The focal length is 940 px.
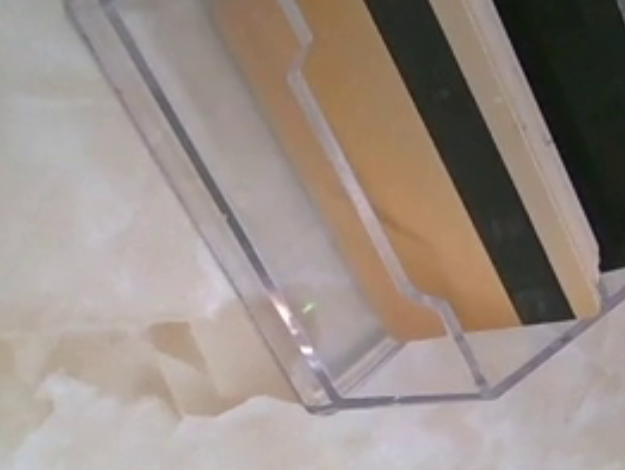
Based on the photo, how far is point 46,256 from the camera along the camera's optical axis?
0.186 metres

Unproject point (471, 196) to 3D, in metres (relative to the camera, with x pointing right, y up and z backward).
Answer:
(0.032, 0.008, -0.184)

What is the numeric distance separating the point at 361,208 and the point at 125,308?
5.3cm

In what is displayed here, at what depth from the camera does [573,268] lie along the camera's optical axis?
18.1 cm

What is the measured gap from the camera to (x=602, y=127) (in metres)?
0.178

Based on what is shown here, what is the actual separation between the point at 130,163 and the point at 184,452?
6.2 cm

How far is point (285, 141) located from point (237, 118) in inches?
0.45

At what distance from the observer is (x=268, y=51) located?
0.192 m

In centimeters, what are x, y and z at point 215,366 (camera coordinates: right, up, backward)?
(-2.0, -2.8, -20.4)

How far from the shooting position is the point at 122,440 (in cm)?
19.5

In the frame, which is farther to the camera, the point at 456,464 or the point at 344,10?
the point at 456,464

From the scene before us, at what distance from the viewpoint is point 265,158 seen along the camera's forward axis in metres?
0.208

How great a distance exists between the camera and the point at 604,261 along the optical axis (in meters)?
0.192

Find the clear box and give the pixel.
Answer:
[165, 53]

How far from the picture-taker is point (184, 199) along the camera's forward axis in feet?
0.654

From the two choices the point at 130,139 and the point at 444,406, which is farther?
the point at 444,406

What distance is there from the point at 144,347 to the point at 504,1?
0.327ft

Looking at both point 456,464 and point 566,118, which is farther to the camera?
point 456,464
